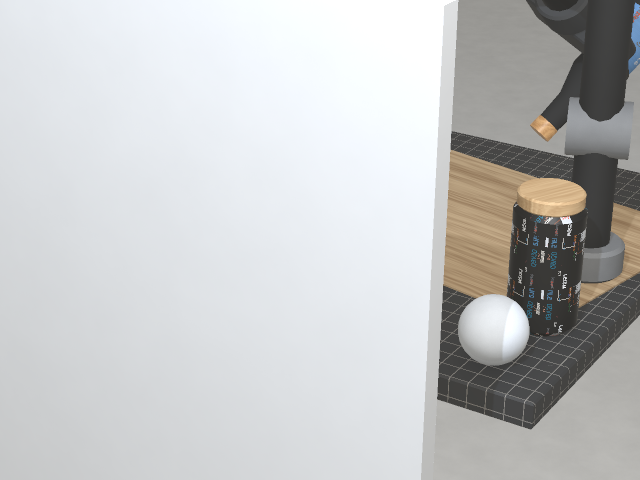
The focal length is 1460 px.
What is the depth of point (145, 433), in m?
1.257
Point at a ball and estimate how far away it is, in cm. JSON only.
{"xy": [493, 329], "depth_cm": 133.9}
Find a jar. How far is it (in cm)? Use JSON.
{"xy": [548, 253], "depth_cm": 138.4}
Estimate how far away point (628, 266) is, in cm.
157.3
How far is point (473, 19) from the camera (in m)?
4.587
